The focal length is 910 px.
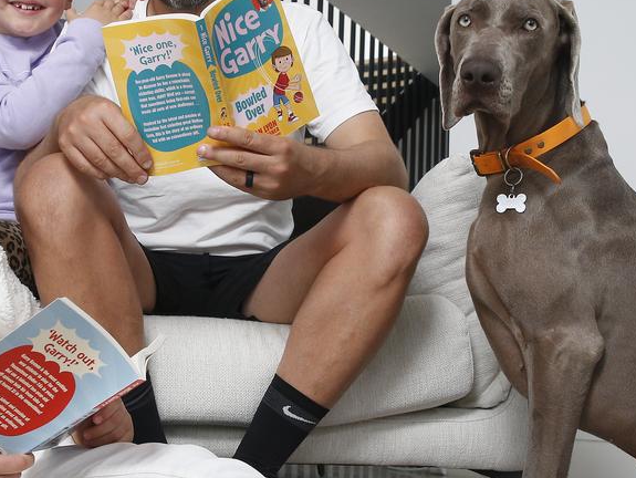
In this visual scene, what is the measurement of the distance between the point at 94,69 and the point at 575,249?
2.92 feet

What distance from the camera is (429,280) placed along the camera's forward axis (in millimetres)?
1911

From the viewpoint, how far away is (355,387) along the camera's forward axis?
1594 mm

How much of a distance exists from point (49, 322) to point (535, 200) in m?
0.83

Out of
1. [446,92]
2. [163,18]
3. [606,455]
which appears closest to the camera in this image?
[163,18]

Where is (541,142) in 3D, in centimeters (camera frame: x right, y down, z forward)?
(35, -15, 148)

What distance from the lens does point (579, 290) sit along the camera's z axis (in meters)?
1.42

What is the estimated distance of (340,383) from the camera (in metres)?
1.40

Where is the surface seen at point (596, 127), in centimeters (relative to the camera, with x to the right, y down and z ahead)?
(46, -18, 156)

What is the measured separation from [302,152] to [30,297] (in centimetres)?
45

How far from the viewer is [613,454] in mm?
2870

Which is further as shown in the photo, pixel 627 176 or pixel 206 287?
pixel 627 176

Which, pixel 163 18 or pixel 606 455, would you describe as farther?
pixel 606 455

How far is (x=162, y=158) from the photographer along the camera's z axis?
1.29 metres

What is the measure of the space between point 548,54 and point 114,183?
0.79 m

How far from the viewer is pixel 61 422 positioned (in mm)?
991

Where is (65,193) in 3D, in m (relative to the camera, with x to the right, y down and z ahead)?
(-0.37, -0.07, 1.33)

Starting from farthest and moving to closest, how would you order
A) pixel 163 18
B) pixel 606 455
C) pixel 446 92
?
pixel 606 455 > pixel 446 92 > pixel 163 18

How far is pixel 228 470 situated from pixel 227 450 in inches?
21.5

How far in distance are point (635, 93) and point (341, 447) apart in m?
1.83

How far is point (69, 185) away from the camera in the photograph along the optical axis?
1338 millimetres

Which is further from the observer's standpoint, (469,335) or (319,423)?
(469,335)

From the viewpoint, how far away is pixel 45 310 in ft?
3.05
